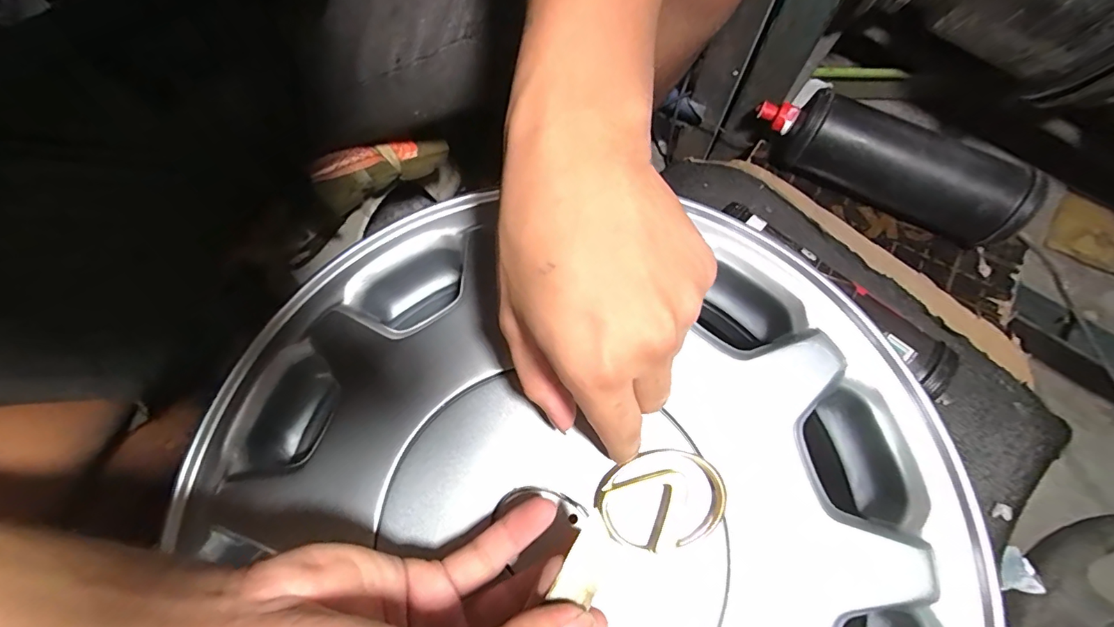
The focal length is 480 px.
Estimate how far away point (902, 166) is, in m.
0.469
